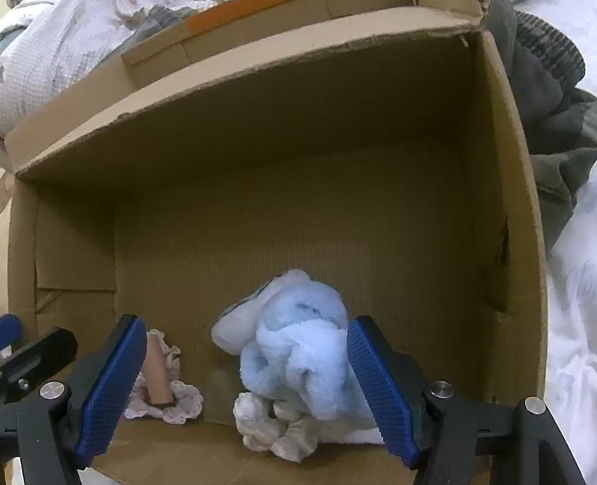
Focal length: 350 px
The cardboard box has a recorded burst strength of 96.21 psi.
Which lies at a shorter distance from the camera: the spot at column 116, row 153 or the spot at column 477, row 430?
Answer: the spot at column 477, row 430
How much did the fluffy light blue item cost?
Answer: Can't tell from the photo.
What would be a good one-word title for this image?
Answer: Unboxing
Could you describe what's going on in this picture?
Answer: An open cardboard box holds a fluffy light blue and white bundle, some crumpled off-white material and a small tan cylinder. Dark gripper fingers with blue ribbed pads reach in from the bottom of the view. White and dark fabrics lie around the outside of the box.
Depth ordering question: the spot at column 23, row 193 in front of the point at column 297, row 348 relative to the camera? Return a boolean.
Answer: false
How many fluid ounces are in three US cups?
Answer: Three US cups make 24 US fluid ounces.
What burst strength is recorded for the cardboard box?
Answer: 96.21 psi
